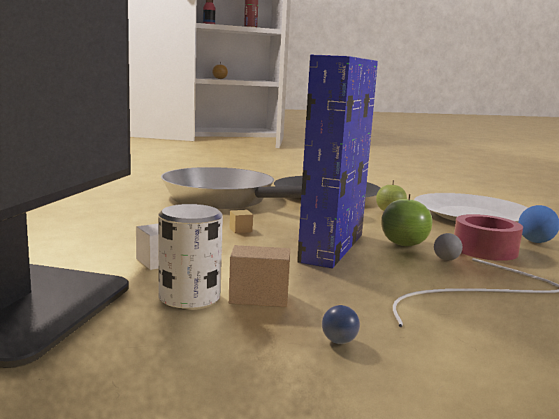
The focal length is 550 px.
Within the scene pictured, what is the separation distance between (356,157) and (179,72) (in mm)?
1294

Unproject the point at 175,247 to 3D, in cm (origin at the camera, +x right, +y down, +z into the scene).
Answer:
(-11.7, 4.3, 61.8)

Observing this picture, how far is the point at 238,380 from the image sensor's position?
50.2 cm

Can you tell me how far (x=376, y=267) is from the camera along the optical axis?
31.96 inches

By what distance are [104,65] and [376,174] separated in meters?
0.978

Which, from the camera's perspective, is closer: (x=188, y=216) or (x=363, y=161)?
(x=188, y=216)

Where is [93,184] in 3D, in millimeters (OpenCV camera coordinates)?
(-246, -33, 730)

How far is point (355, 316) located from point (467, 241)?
395 millimetres

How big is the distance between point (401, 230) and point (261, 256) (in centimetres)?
32.0

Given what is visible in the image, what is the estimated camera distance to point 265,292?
657 millimetres

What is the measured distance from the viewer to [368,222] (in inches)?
41.63

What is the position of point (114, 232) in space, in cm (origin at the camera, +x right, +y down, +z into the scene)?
(-27.4, 3.8, 91.5)

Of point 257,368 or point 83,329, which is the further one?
point 83,329

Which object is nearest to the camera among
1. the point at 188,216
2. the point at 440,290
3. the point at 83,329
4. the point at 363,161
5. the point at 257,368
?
the point at 257,368

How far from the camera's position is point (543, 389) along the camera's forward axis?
51.3 centimetres

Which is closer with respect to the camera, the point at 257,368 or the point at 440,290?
the point at 257,368

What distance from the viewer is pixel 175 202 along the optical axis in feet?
3.721

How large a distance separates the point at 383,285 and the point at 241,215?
0.298m

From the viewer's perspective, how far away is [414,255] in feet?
2.868

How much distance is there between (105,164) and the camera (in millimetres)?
754

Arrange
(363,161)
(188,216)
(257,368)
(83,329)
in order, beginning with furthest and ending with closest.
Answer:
(363,161), (188,216), (83,329), (257,368)

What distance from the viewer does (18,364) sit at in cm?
50.2

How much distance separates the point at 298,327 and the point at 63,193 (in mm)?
323
